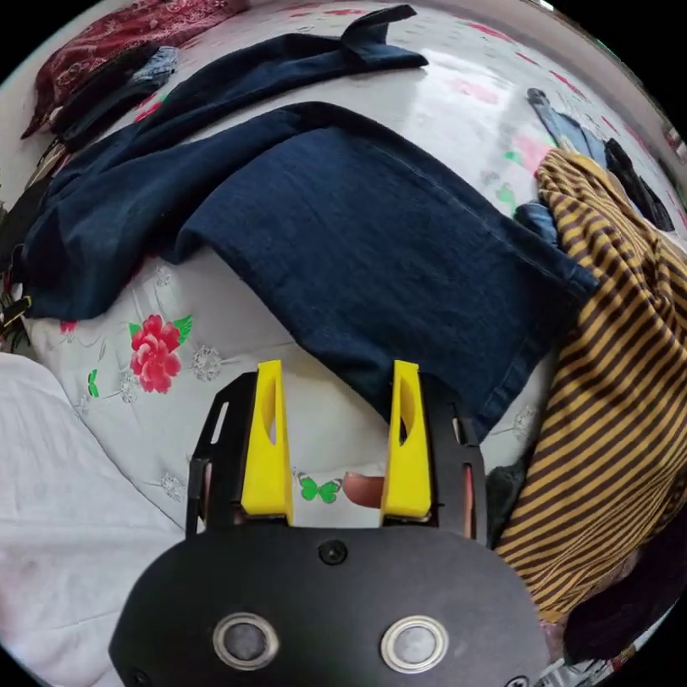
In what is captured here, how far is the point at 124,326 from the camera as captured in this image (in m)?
0.205

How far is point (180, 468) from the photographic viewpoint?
0.185 m

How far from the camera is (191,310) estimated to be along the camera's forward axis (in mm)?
200

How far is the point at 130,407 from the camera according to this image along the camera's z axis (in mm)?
194

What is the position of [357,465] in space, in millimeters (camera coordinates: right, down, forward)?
(13, 98, 176)

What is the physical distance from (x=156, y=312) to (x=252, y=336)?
12.5 centimetres

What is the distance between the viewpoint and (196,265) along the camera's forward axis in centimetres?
20.4

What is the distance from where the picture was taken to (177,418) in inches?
7.49

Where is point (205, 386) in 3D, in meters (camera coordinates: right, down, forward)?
(-0.127, 0.038, 0.192)

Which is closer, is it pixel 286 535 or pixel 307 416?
pixel 286 535

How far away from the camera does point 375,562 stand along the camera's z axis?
37 millimetres

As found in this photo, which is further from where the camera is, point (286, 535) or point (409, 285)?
point (409, 285)

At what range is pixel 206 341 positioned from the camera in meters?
0.196

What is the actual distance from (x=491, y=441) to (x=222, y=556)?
0.214 meters

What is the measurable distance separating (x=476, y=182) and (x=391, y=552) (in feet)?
0.965

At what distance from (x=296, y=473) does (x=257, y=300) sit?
15.4cm

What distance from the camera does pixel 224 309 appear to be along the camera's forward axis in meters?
0.198

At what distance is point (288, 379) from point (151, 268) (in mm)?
210

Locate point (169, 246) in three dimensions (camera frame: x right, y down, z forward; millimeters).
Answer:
(-180, -107, 198)

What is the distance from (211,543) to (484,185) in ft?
1.052
